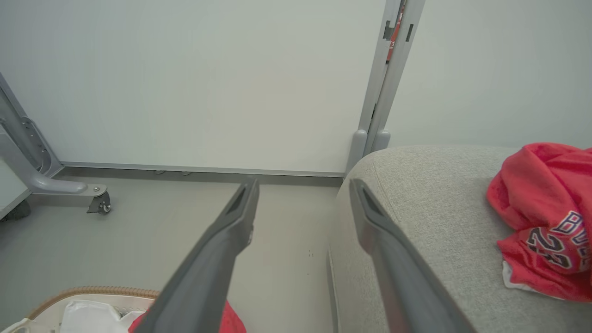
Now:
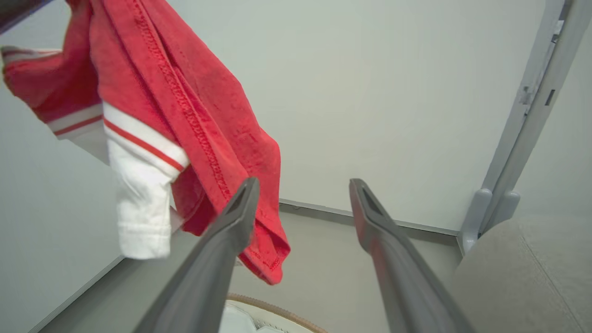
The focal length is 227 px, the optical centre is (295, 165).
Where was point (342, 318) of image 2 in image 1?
[235, 277]
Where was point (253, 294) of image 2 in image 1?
[132, 278]
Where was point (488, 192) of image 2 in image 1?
[364, 133]
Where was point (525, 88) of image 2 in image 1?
[387, 22]
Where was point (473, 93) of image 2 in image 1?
[342, 29]
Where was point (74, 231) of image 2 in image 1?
out of view
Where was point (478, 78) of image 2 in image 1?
[345, 11]
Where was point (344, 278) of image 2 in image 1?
hidden
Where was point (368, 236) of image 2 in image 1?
on the gripper
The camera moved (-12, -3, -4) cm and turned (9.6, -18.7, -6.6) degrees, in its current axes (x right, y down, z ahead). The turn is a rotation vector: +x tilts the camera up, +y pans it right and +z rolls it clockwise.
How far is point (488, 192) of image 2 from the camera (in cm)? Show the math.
Match in image 1: (364, 133)
Lens distortion: too large to triangulate
Depth by eye: about 58.4 cm
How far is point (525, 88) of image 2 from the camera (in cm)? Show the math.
Match in image 1: (387, 22)
Lens distortion: too large to triangulate
Depth by eye: about 47.7 cm
